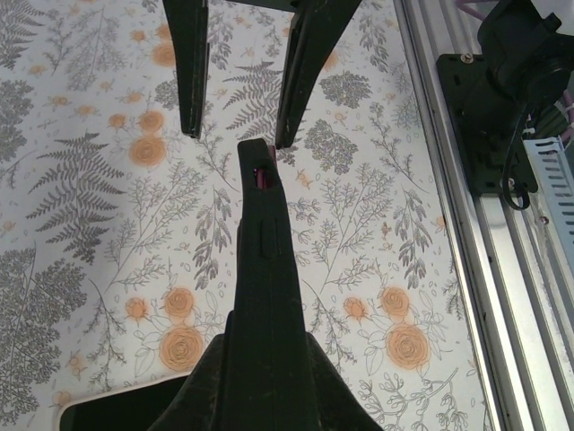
Input: what depth is pixel (259, 50) at
Output: 49.8cm.
Input: Pixel (519, 391) — depth?
Output: 35.3cm.
Input: Let me check the distance from pixel (120, 125) to pixel (335, 60).
Output: 27.9cm.
Input: Would you say pixel (120, 125) is behind pixel (132, 374), depth-wise, from the camera's view?
Output: Yes.
Input: Give the depth of pixel (146, 272) relative to the camera.
Output: 36.3cm.
Input: depth of pixel (335, 60)
Output: 50.2cm.
Input: What's the distance to pixel (420, 183) from the camera position?
Output: 43.6cm.
Input: Using depth, how far is pixel (132, 374) from pixel (519, 391)?
Output: 33.7cm.
